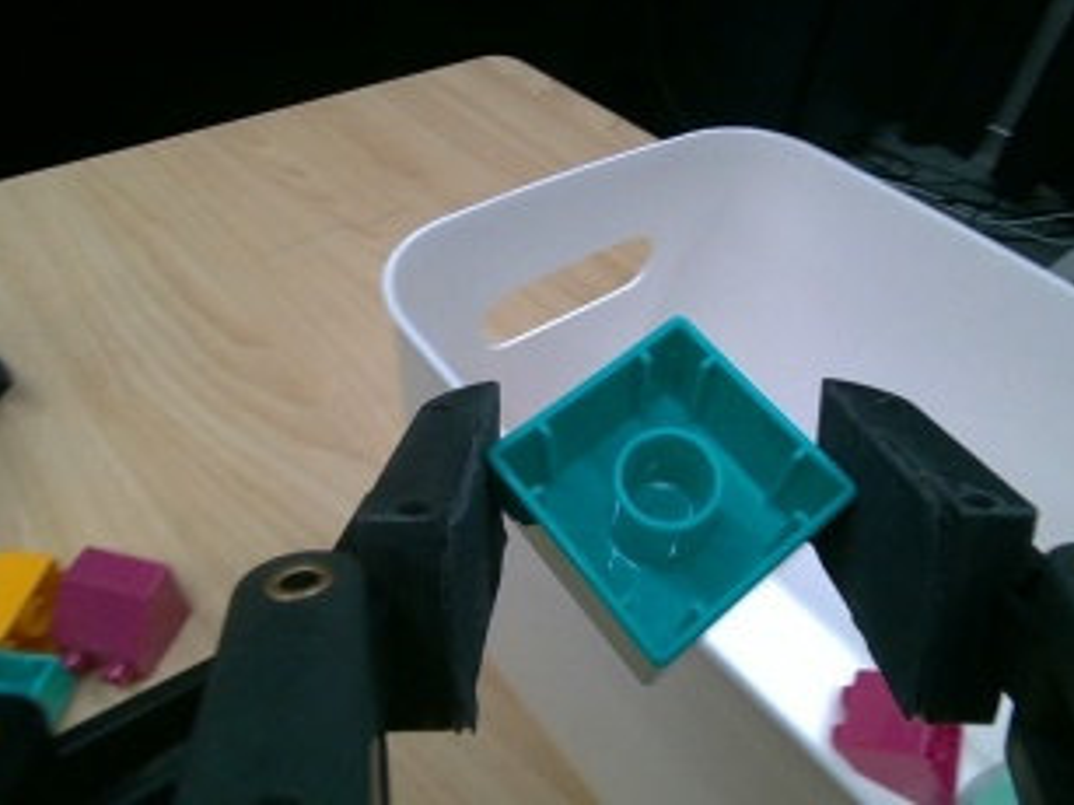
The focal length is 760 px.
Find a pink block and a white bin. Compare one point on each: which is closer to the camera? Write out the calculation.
Pink block: at (120, 614), depth: about 25.2 cm
White bin: at (841, 288), depth: about 29.7 cm
Depths: 25.2 < 29.7
Closer to the camera: pink block
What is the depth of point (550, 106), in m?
0.605
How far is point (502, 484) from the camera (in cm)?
8.9
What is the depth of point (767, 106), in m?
1.599
